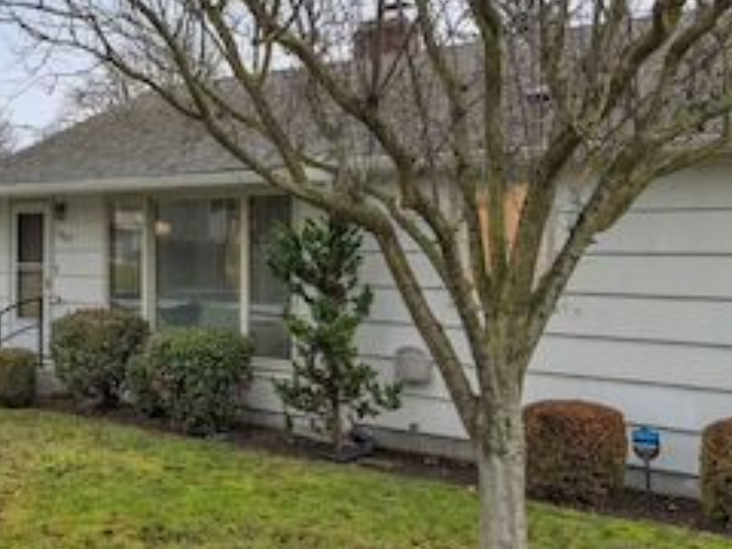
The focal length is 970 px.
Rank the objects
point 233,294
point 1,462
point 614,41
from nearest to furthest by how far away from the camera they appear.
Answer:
point 614,41
point 1,462
point 233,294

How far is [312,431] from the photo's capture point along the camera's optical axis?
30.8ft

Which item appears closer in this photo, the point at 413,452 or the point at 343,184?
the point at 343,184

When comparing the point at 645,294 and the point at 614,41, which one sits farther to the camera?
the point at 645,294

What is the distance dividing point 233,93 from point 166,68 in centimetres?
703

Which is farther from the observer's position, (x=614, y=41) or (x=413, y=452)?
(x=413, y=452)

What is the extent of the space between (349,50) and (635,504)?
426 cm

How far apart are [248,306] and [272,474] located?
2502 mm

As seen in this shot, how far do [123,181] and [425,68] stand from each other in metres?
3.53

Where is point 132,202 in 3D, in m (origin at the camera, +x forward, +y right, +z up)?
(10.87, -2.72, 0.83)

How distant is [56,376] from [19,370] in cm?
42

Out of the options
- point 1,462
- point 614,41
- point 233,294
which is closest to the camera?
point 614,41

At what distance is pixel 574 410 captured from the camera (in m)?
7.65

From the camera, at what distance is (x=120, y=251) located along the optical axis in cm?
1108

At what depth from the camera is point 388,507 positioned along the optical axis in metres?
7.10

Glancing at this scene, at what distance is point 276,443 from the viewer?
9.26 m

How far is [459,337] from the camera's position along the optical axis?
8.70m

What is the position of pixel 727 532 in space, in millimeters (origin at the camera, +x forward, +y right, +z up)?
(6993, 2300, -1685)

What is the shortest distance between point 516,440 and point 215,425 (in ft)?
17.6

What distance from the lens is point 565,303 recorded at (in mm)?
8378

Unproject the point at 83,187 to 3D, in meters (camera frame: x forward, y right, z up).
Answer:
(10.60, -3.23, 0.99)

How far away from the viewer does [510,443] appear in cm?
459

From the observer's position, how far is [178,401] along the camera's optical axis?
9442 millimetres
